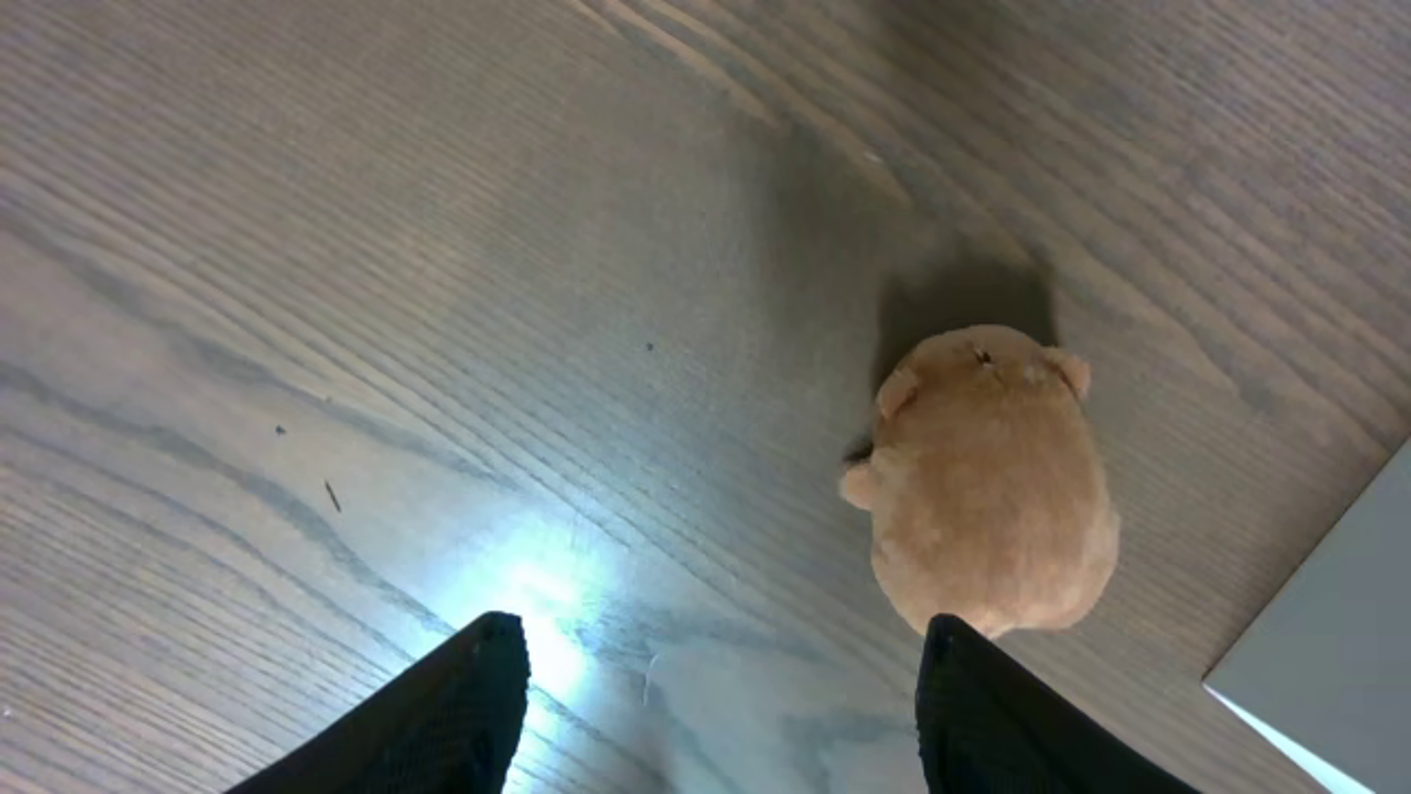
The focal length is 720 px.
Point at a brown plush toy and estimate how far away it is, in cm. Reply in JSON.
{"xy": [977, 484], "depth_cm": 21.9}
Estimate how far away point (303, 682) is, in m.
0.30
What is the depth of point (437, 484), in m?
0.30
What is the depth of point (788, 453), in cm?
29.9
